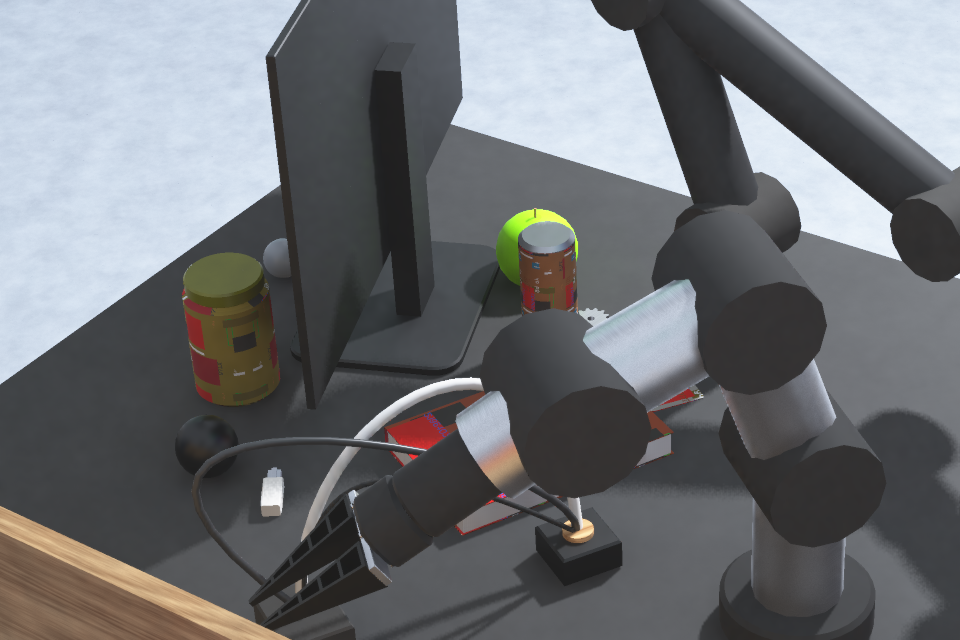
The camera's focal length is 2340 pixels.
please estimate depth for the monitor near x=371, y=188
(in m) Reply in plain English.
The depth is 2.16 m.

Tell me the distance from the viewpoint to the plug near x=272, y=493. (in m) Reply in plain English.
Estimated at 2.06 m.

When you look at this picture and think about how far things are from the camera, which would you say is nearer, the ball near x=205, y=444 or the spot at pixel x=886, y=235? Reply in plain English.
The ball near x=205, y=444.

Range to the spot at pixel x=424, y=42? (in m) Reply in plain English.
About 2.31 m.

